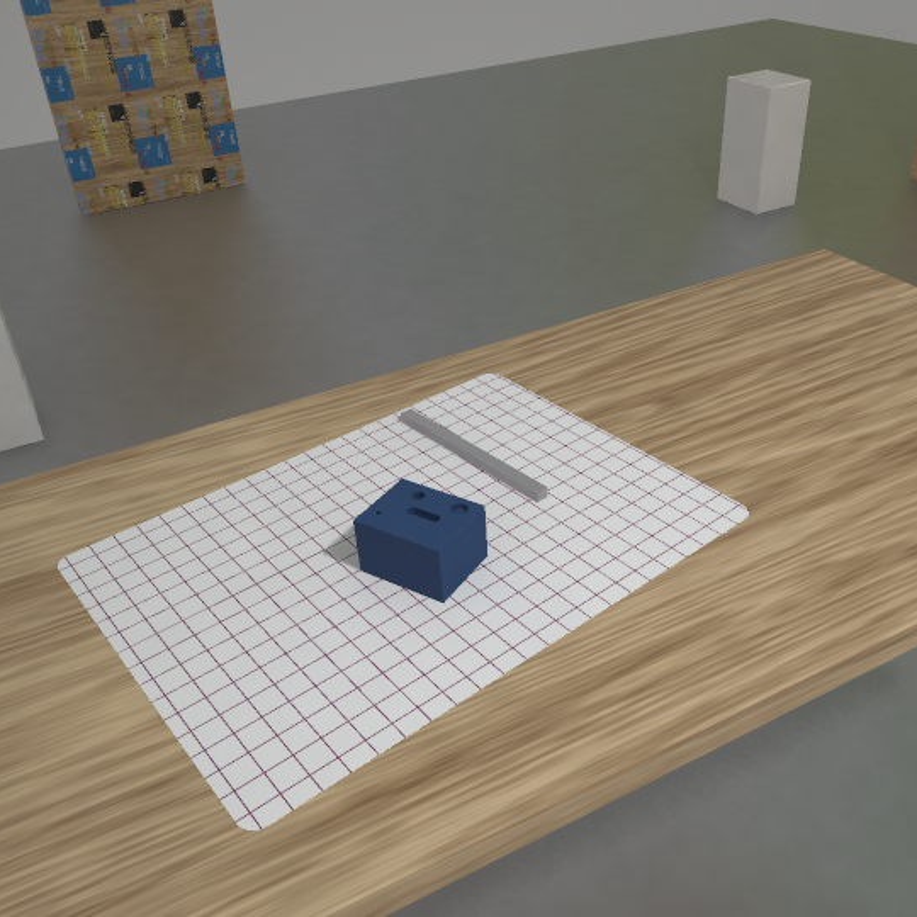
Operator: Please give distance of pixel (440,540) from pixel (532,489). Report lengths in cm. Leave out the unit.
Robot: 13.9
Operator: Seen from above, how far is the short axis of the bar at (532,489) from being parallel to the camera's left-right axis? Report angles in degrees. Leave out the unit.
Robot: 38
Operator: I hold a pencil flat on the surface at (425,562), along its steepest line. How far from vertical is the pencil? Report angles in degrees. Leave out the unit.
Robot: 0
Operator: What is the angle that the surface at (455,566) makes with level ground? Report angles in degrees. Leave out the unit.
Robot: 90
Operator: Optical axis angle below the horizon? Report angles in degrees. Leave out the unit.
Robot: 33
